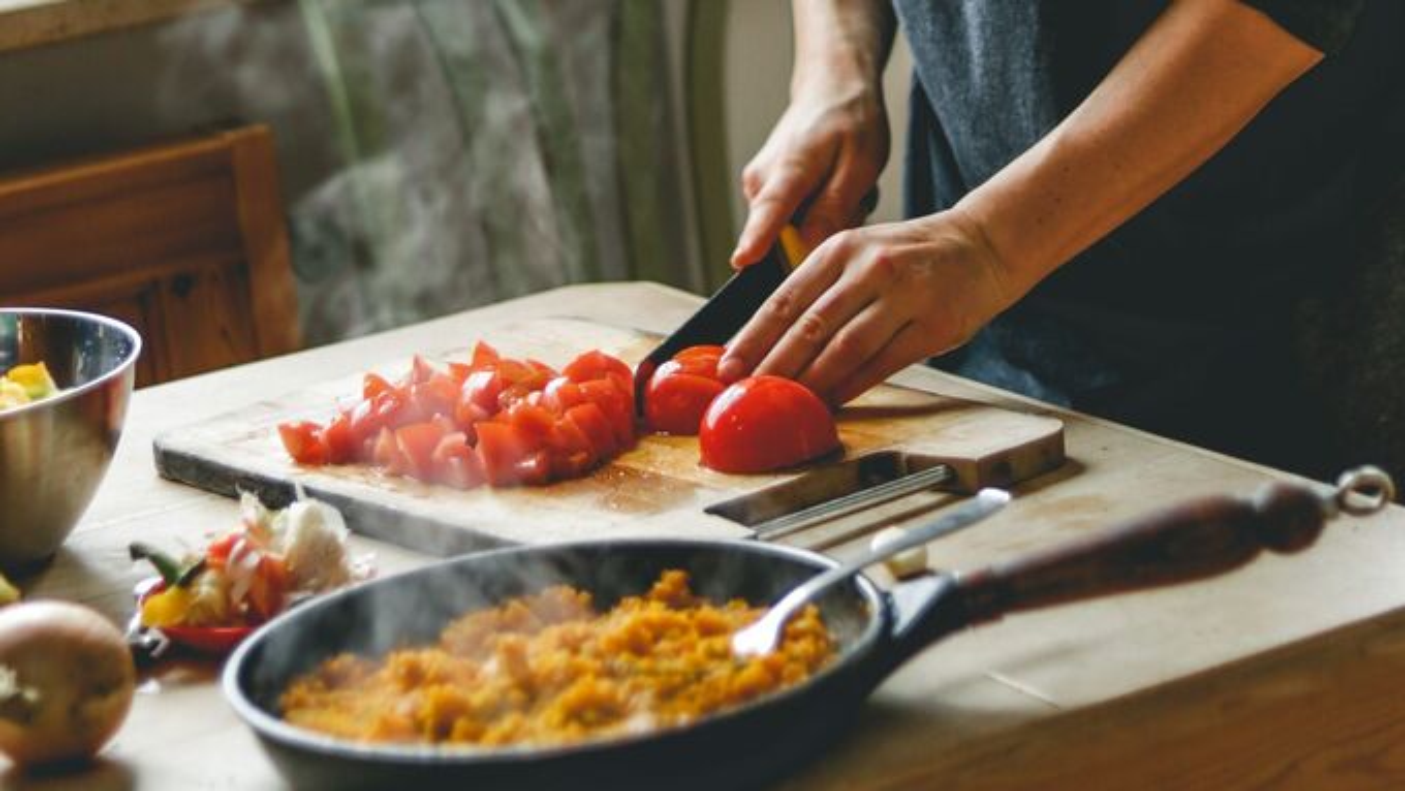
Determine the length of the cooked food in pan located at (558, 670). In centimetres, please. Digits only. -> 19.4
What's the distance from my viewpoint to the red tomato located at (765, 426)? In centimetres, please. Digits only. -> 139.4
Between the pan handle located at (1127, 558) and the knife located at (726, 308), which is further from where the shot was taken? -> knife
